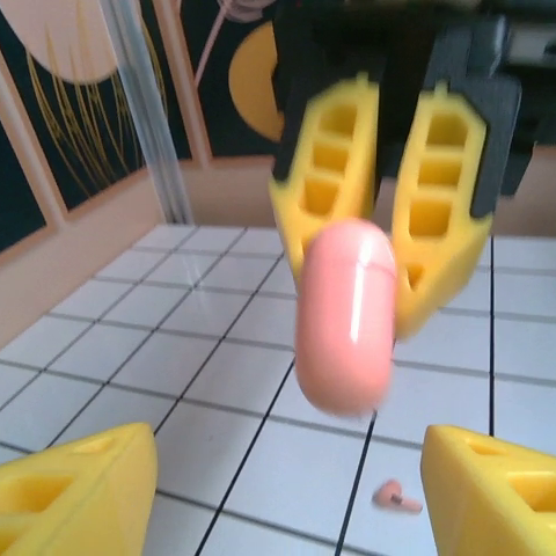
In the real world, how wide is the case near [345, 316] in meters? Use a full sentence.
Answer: In reality, the case near [345, 316] is 0.022 m wide.
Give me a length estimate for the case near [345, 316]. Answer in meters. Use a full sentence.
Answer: The longest measurement of the case near [345, 316] is around 0.043 m.
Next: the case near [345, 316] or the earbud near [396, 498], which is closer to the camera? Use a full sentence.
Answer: Looking at the case near [345, 316] and the earbud near [396, 498], the camera sits closer to the case.
